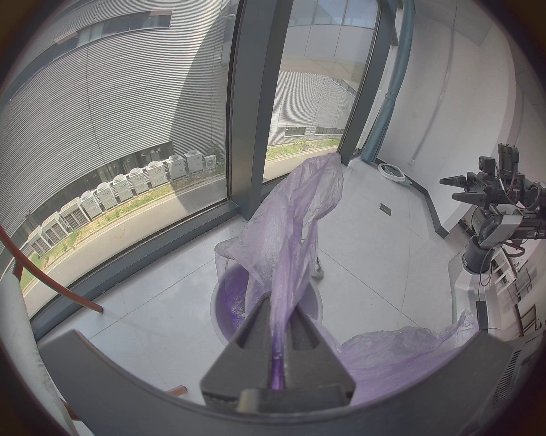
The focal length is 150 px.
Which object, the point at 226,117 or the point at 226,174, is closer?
the point at 226,117

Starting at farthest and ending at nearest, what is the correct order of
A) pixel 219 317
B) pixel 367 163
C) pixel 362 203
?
pixel 367 163 → pixel 362 203 → pixel 219 317

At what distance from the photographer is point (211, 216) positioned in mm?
654

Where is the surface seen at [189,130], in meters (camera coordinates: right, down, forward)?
(-0.284, -0.299, 0.419)

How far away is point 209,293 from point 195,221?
0.315 metres

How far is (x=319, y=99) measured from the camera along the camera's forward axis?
80.8 cm

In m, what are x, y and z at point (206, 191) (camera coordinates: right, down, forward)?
(-0.300, -0.118, 0.629)

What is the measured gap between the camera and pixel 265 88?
1.143 feet

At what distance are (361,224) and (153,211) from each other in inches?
43.74

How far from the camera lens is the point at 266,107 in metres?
0.396

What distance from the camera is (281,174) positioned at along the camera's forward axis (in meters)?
1.026

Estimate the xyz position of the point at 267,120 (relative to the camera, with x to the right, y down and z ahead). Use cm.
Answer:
(-1.9, -32.0, 43.3)

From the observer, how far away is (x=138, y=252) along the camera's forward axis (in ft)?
1.478

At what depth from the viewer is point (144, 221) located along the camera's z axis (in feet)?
1.542

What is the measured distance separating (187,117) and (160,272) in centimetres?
57.0

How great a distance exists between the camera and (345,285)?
1.834 ft

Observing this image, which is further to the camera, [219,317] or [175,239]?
[175,239]

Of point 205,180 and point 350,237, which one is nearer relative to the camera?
point 205,180

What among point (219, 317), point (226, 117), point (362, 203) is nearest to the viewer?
point (219, 317)

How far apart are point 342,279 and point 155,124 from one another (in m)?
0.896

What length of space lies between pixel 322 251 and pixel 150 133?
81.5 cm

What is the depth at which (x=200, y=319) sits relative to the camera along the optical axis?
393 mm

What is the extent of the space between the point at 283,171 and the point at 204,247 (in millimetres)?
725
